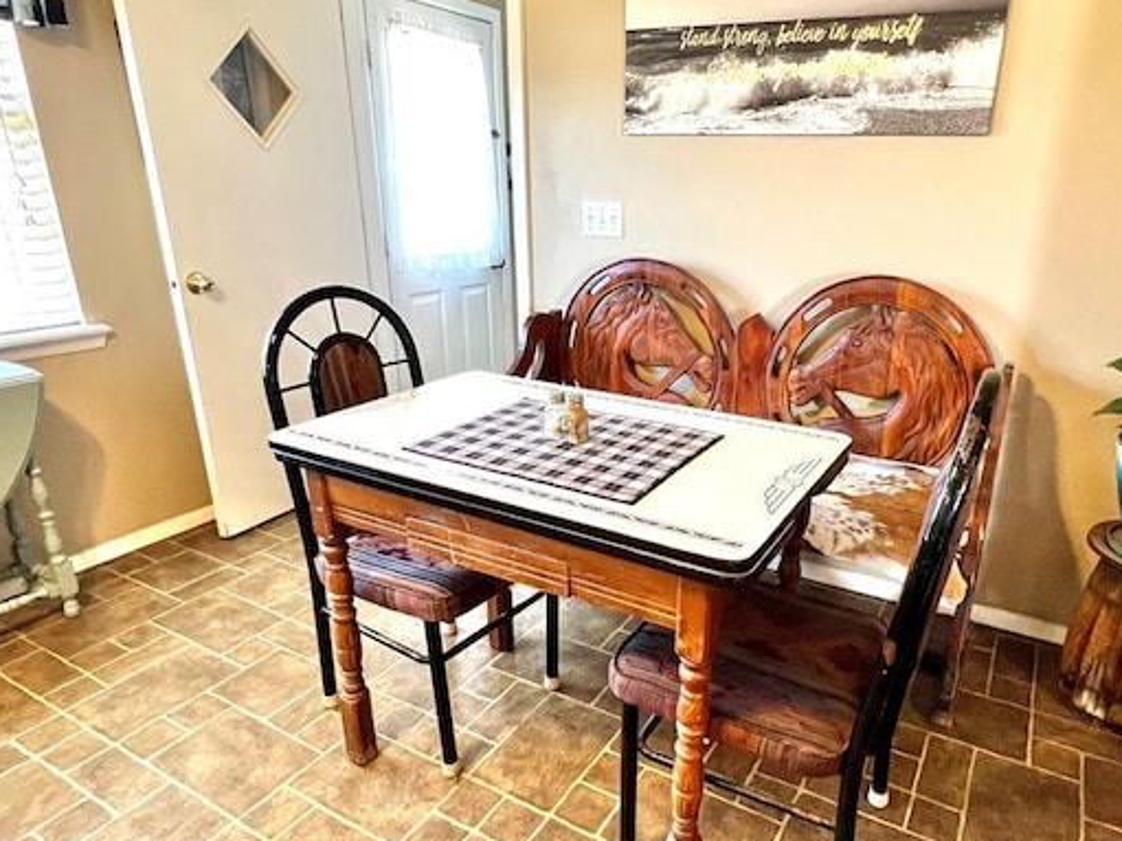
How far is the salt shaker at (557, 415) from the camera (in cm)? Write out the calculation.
Edges: (557, 389), (559, 440)
True span ~ 10.9 cm
Apparent span = sqrt((559 - 557)**2 + (440 - 389)**2) = 51 px
Focal length ~ 730 px
Depth = focal length * true span / apparent span = 730 * 10.9 / 51 = 156.0 cm
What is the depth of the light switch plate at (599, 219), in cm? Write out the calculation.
Edges: (580, 219), (623, 219)
True span ~ 15.2 cm
Apparent span = 623 - 580 = 43 px
Depth = focal length * true span / apparent span = 730 * 15.2 / 43 = 258.0 cm
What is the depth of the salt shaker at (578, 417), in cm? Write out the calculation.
Edges: (576, 392), (580, 443)
True span ~ 10.8 cm
Apparent span = sqrt((580 - 576)**2 + (443 - 392)**2) = 51 px
Depth = focal length * true span / apparent span = 730 * 10.8 / 51 = 154.6 cm
